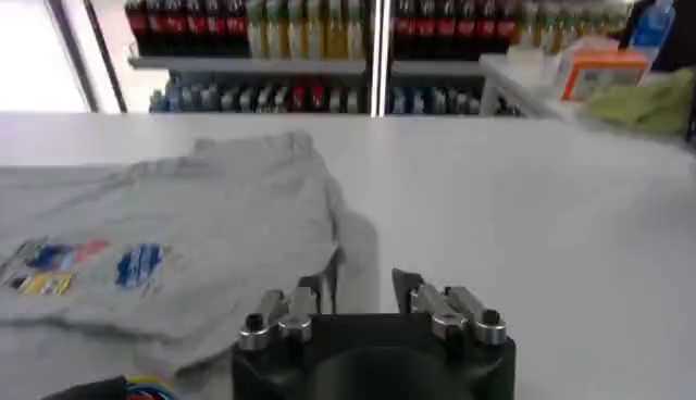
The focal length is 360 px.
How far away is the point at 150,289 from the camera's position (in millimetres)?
313

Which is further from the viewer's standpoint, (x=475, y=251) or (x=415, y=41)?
(x=415, y=41)

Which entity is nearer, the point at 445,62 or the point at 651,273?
the point at 651,273

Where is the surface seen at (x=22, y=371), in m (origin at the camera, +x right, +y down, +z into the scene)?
(-0.234, 0.117, 0.254)

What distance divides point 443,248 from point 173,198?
0.318 meters

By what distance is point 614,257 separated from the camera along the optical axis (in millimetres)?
367

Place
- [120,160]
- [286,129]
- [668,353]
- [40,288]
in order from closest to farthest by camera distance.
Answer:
[668,353], [40,288], [120,160], [286,129]

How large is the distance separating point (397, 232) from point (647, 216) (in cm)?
30.8

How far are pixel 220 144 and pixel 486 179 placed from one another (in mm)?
398

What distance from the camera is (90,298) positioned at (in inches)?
12.03

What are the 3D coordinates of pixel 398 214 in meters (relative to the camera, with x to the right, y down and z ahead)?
(0.053, 0.009, 0.413)

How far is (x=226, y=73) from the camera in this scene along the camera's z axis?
5.104 feet

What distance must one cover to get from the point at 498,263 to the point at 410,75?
1.337 meters

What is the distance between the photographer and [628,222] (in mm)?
415

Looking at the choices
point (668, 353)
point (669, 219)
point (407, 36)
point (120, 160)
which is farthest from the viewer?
point (407, 36)

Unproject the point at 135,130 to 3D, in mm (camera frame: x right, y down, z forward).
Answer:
(-365, -128, 601)

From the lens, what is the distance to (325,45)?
1.319 meters

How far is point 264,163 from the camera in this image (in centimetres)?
50.8

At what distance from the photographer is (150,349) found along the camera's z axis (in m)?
0.264

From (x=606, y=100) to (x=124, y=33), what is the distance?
7.052 ft

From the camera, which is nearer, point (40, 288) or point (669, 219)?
point (40, 288)

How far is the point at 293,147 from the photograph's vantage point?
0.550m

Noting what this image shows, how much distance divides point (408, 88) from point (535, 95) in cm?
77.7
